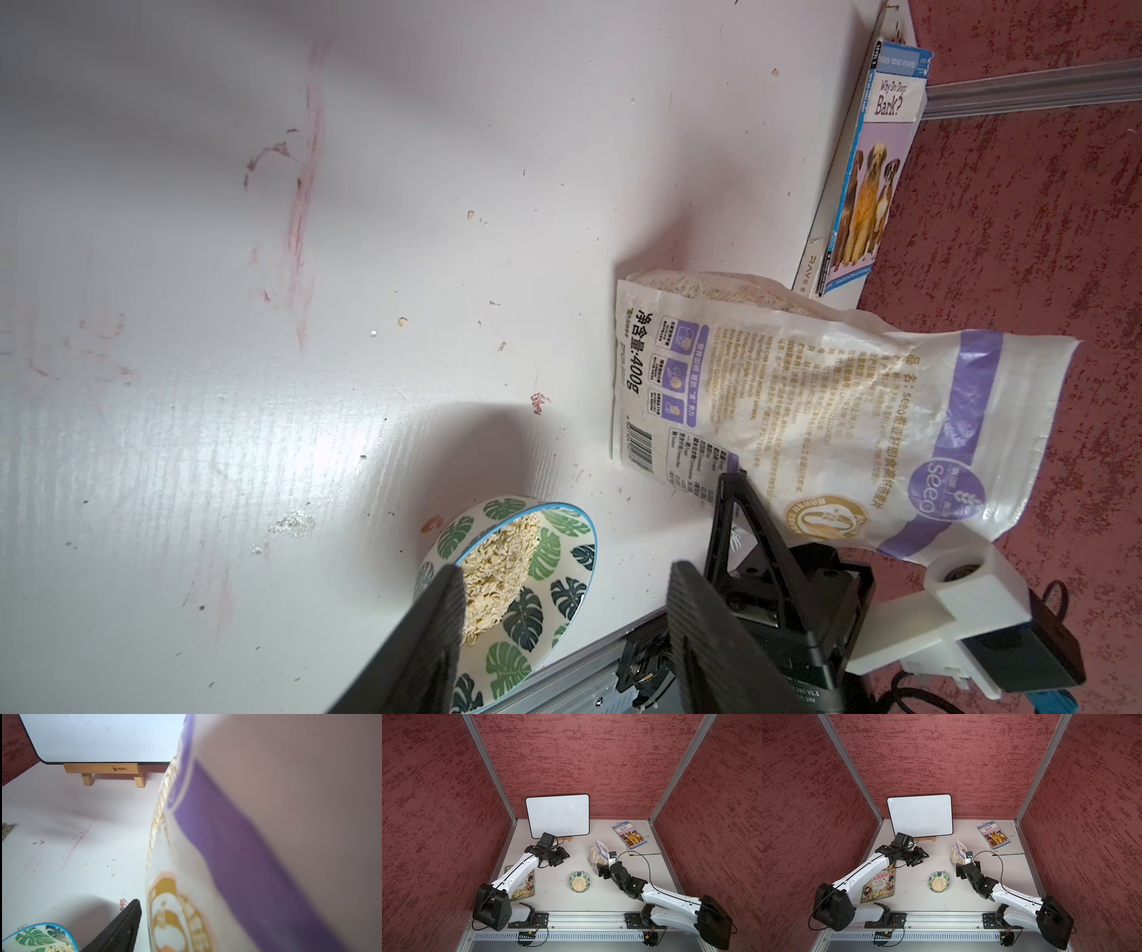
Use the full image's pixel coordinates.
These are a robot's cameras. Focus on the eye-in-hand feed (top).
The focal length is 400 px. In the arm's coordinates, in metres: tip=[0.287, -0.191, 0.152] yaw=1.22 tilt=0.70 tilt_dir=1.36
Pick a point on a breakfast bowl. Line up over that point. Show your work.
Breakfast bowl: pixel (560, 539)
Where the gripper would land: (384, 379)
Offset right in the picture ~ 0.080 m
Offset up in the picture ~ -0.121 m
Picture right, in the arm's axes = (cos(yaw), sin(yaw)) = (cos(1.22), sin(1.22)) = (0.344, 0.939)
Picture up, in the arm's axes = (-sin(yaw), cos(yaw)) = (-0.939, 0.344)
Move = offset right * picture right + offset up * picture up = 0.080 * (0.344, 0.939) + (-0.121) * (-0.939, 0.344) = (0.141, 0.033) m
Goal = tip + move = (0.287, -0.191) + (0.141, 0.033) = (0.428, -0.158) m
Distance to move = sqrt(0.141**2 + 0.033**2) = 0.145 m
Already lined up (within 0.02 m)? 0.145 >= 0.02, so no
